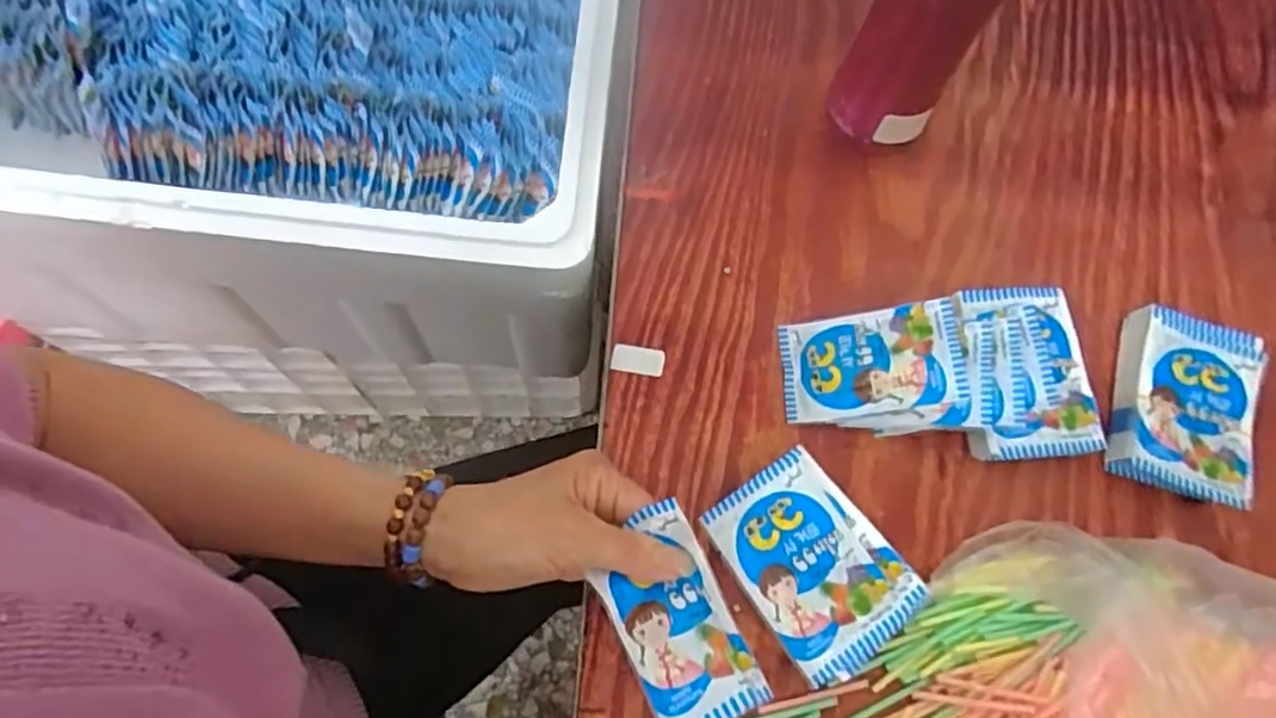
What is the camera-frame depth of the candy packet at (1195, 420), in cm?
46.5
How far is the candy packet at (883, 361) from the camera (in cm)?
45.4
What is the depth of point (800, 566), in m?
0.405
